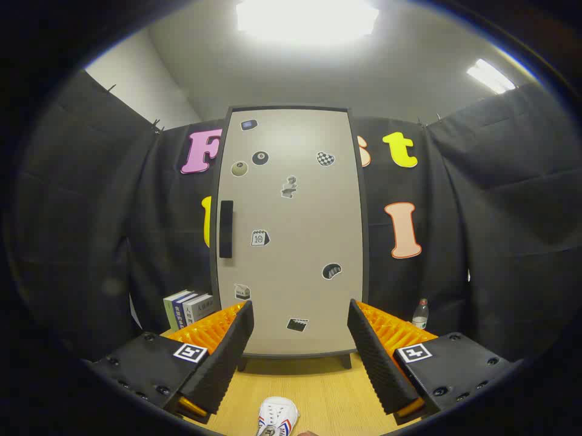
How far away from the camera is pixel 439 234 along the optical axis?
80.7 cm

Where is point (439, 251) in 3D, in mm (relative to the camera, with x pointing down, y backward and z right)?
(186, -790, 747)

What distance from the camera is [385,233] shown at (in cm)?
93.0

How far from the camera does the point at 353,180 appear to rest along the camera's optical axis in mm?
488

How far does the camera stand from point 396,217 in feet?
3.041

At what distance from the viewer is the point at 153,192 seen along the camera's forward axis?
3.003 ft

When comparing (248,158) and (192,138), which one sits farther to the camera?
(192,138)

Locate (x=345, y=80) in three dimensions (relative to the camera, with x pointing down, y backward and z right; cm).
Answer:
(-120.8, -111.6, 37.9)

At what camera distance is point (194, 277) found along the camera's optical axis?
0.834 metres

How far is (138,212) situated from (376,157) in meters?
1.421

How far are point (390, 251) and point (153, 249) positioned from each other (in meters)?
1.244

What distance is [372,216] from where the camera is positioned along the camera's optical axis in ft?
3.142

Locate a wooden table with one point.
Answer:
(325, 393)

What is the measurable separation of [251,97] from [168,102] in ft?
2.337

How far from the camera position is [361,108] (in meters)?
1.344

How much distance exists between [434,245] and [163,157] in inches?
63.92

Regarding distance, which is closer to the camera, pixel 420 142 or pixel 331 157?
pixel 331 157
